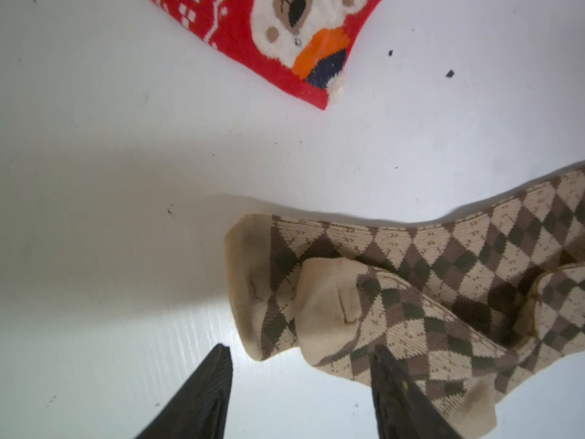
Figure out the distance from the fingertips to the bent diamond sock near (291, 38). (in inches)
Roughly 5.6 inches.

